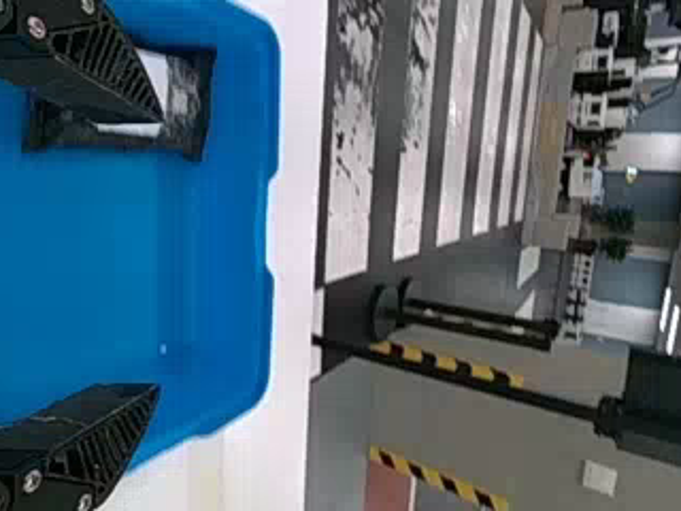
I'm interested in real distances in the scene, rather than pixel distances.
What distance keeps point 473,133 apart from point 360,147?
186.7 centimetres

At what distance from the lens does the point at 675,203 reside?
36.068ft

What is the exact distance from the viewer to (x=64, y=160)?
0.302 m

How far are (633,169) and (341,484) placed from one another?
11594mm

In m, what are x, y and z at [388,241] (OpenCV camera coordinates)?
(0.265, -0.078, 2.591)

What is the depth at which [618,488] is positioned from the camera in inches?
81.23

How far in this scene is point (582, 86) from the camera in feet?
26.342

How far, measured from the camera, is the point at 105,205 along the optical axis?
1.094 feet

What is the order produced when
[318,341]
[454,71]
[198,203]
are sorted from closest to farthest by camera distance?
[198,203] < [318,341] < [454,71]

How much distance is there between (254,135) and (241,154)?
0.019 m

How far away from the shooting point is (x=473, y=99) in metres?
3.569

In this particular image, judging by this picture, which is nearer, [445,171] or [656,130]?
[445,171]

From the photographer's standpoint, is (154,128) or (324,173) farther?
(324,173)

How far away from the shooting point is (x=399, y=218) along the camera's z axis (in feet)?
8.796

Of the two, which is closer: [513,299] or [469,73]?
[469,73]

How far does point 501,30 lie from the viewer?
3981 millimetres

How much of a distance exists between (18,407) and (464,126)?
11.694 ft

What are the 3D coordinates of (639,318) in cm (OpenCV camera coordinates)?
(706.8, 148.7, 1102.1)

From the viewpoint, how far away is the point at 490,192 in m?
4.488

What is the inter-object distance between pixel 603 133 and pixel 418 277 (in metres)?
7.912

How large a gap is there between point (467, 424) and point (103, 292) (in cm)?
237.4

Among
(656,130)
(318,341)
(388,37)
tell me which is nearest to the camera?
(318,341)

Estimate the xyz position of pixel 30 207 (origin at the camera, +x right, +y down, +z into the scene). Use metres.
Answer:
(-0.198, -0.031, 0.287)
